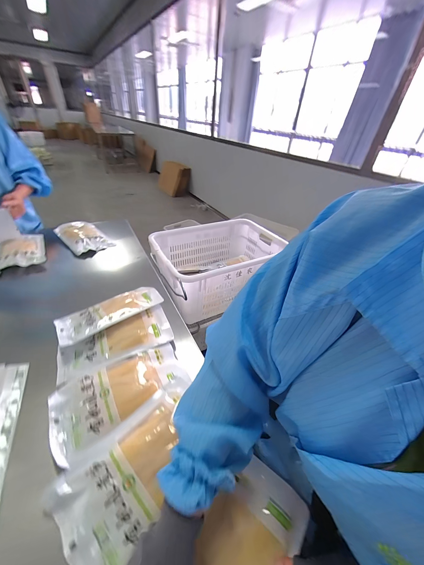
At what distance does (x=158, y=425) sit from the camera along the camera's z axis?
37.9cm

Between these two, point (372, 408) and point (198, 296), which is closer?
point (372, 408)

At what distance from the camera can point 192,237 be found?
1181 millimetres

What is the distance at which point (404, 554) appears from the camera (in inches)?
6.65

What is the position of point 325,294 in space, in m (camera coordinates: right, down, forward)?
(0.099, 0.011, 0.189)

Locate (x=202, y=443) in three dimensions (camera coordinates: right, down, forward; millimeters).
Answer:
(-12, 194, 263)

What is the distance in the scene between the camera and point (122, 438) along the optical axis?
1.204 feet

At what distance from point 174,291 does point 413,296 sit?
771mm

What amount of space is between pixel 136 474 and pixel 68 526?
9.8 cm

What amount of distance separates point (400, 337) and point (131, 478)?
15.62 inches

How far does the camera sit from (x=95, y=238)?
0.937 metres

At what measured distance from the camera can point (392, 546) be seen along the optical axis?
0.173 metres

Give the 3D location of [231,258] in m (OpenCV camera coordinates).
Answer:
(0.122, -0.155, 1.380)

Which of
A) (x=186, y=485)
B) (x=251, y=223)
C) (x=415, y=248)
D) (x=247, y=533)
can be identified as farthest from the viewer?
(x=251, y=223)

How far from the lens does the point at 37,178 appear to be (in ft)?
3.195

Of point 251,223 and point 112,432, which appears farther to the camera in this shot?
point 251,223

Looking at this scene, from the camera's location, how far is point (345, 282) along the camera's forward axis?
18.2cm

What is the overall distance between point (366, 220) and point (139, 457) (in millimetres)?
440

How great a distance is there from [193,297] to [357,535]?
69.5cm

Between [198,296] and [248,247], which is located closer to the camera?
[198,296]

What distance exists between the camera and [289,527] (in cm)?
29.6

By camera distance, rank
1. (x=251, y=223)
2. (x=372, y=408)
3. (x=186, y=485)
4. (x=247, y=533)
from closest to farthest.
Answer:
(x=372, y=408), (x=186, y=485), (x=247, y=533), (x=251, y=223)

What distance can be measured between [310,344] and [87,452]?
15.54 inches
